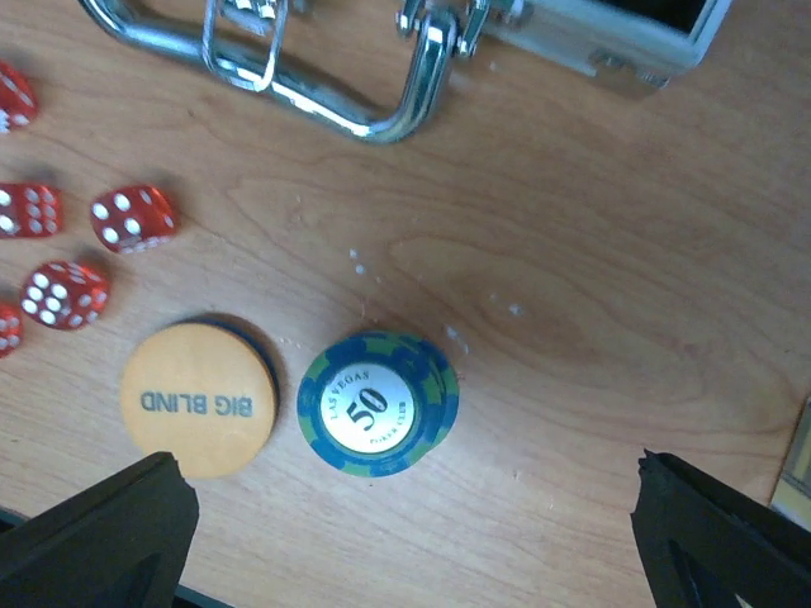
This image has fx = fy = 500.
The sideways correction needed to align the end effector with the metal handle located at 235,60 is 0.05 m to the left.
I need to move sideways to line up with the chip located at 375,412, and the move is 0.01 m to the left.
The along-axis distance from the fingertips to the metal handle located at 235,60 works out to 0.07 m.
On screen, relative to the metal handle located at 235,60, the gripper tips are lower.
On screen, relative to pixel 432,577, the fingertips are higher.
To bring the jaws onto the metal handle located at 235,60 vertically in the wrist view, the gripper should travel 0.07 m up.
